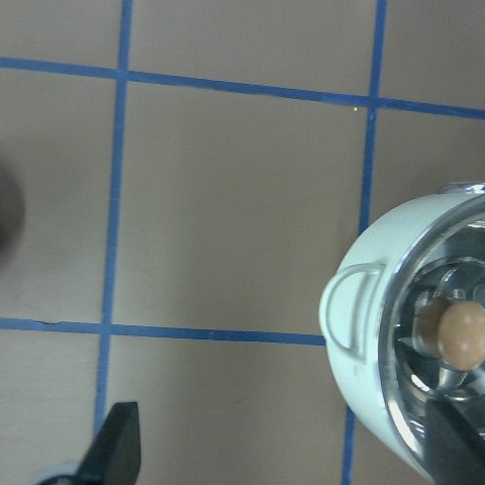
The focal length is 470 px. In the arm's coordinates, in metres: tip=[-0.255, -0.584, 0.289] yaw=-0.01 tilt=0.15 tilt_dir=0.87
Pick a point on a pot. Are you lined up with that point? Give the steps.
Pot: at (440, 303)
Going straight down, the gripper lands at: (226, 308)
Gap right in the image: about 0.186 m
Gap up in the image: about 0.006 m
Image right, in the arm's axes = (cos(yaw), sin(yaw)) = (cos(-0.01), sin(-0.01)) = (1.000, -0.010)
Image up, in the arm's axes = (-sin(yaw), cos(yaw)) = (0.010, 1.000)
Move = gap right * image right + gap up * image up = 0.186 * (1.000, -0.010) + 0.006 * (0.010, 1.000) = (0.186, 0.004) m
Goal = tip + move = (-0.255, -0.584) + (0.186, 0.004) = (-0.069, -0.580) m
Distance to move = sqrt(0.186^2 + 0.004^2) = 0.186 m
Lined up (within 0.02 m)? 0.186 >= 0.02, so no
